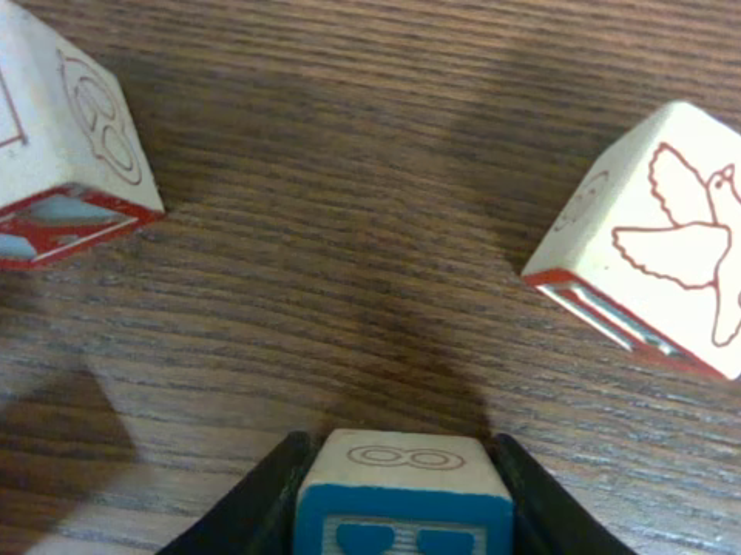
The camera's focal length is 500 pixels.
With respect to the fingers, the bird cube at <687, 239> is located on the right.
